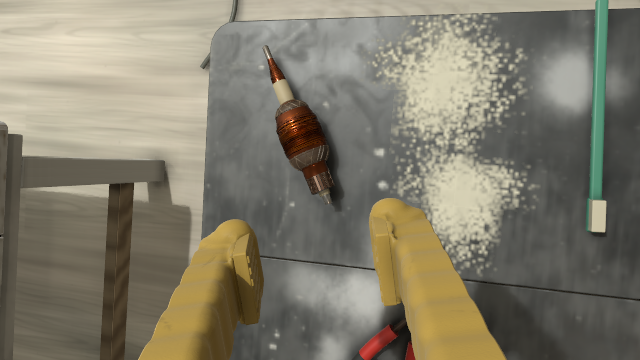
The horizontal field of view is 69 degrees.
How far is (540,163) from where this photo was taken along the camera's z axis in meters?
0.389

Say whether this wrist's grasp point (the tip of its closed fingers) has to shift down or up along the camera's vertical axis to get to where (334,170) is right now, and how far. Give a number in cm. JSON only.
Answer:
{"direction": "up", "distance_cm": 4.4}

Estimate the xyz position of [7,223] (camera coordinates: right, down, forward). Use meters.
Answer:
(-0.343, 0.048, 0.515)

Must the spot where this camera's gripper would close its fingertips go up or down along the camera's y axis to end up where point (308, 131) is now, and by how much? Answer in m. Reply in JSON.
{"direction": "up", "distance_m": 0.077}

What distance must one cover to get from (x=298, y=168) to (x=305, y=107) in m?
0.054

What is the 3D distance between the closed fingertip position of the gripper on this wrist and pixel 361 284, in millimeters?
210

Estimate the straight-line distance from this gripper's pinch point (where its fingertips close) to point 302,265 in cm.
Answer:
21.6

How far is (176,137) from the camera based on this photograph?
79.5 cm

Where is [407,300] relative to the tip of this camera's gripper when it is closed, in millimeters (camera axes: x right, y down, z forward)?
(30, 3, -81)

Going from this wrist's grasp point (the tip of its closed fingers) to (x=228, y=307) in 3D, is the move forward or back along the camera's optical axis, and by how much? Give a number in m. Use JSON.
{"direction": "back", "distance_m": 0.050}

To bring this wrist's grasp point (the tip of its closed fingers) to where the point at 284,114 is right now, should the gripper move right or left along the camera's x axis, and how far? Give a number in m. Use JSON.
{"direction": "left", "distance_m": 0.029}

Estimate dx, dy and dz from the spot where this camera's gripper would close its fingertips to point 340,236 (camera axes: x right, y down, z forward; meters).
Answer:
(0.021, 0.017, 0.201)

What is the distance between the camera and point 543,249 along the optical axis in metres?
0.390

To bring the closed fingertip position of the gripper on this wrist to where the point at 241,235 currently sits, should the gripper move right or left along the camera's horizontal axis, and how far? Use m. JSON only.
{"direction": "left", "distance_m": 0.034}

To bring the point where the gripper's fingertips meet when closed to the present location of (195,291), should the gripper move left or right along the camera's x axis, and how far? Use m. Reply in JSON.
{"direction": "left", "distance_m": 0.042}

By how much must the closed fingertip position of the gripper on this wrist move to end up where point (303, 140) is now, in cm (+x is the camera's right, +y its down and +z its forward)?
(-1.2, -6.9, 16.9)

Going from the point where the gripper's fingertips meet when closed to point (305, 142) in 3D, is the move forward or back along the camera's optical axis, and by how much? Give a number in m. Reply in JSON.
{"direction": "forward", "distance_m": 0.168}

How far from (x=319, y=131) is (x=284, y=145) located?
0.033 m

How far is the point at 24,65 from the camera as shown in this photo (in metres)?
0.869

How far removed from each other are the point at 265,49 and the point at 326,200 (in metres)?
0.147
